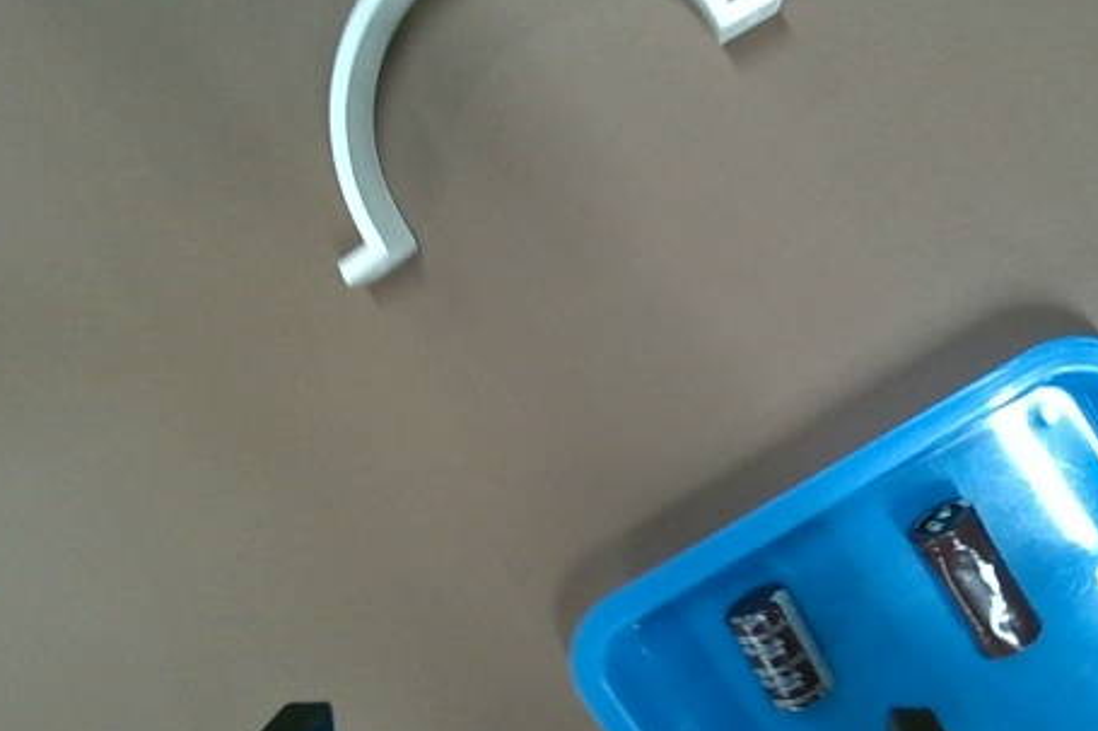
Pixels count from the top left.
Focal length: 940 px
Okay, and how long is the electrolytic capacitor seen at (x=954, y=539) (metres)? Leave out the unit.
0.065
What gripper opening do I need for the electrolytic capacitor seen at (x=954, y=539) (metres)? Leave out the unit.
0.024
